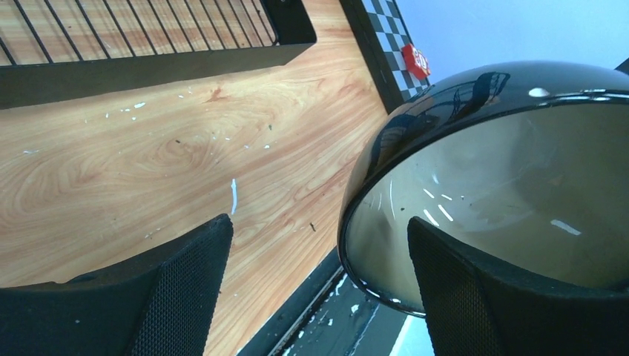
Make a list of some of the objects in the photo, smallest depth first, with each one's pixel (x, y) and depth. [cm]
black metal rack: [51, 51], 21.7 cm
small red box: [416, 63], 59.0 cm

